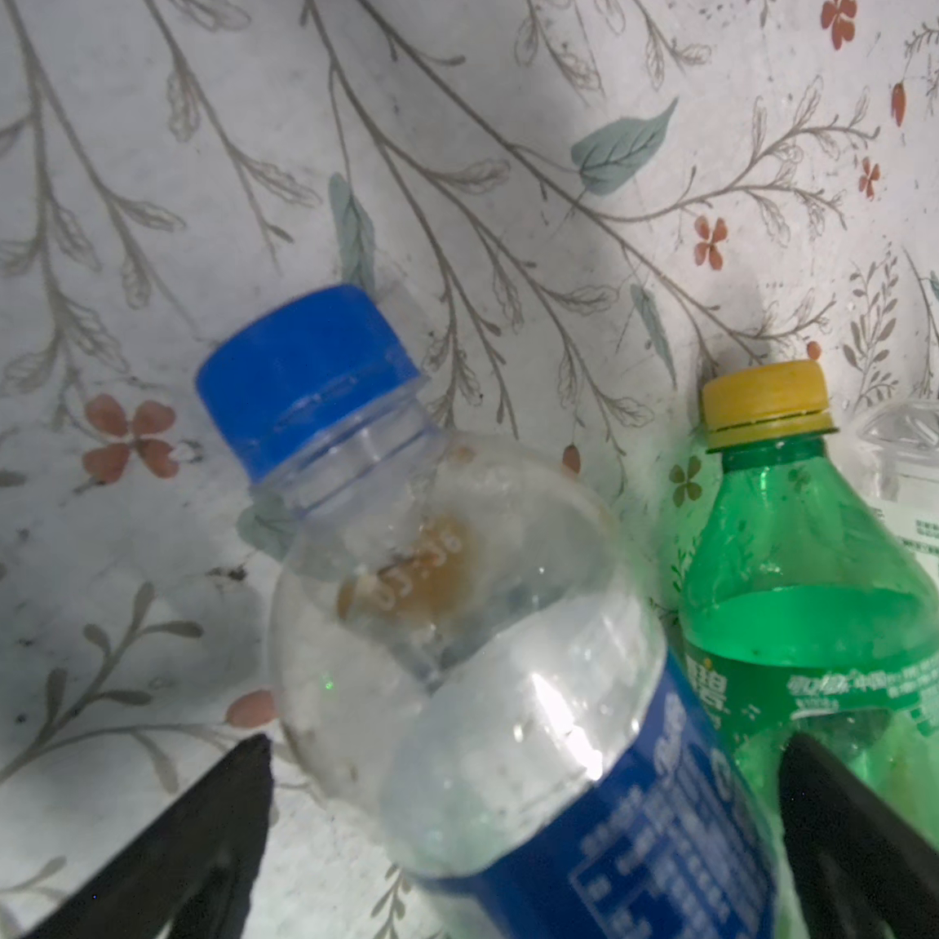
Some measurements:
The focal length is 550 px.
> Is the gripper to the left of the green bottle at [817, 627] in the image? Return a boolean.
True
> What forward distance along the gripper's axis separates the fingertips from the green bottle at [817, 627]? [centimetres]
In the pointing direction, the distance still to close between the jaws and the green bottle at [817, 627] is 3.0cm.
